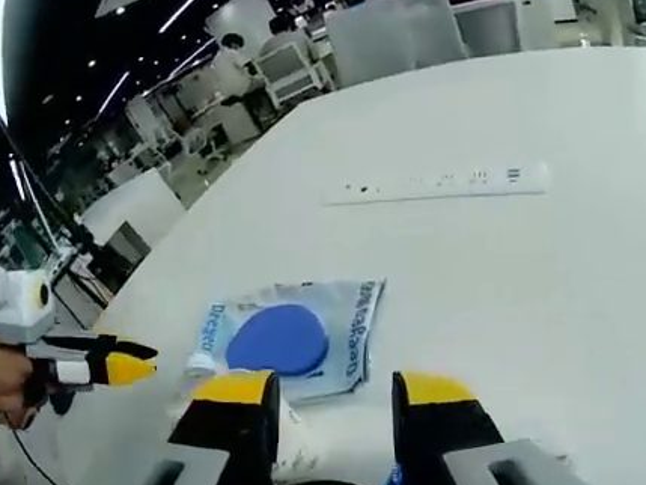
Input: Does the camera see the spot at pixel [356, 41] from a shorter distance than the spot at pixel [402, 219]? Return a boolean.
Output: false
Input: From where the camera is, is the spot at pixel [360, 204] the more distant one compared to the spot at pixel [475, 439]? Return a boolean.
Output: true
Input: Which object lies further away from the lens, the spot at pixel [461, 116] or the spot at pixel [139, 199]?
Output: the spot at pixel [139, 199]
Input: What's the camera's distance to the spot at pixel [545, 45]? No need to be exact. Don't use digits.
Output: one thousand eight hundred thirty millimetres
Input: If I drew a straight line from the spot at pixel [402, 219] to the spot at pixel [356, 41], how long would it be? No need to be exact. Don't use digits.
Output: eight hundred eighty-eight millimetres
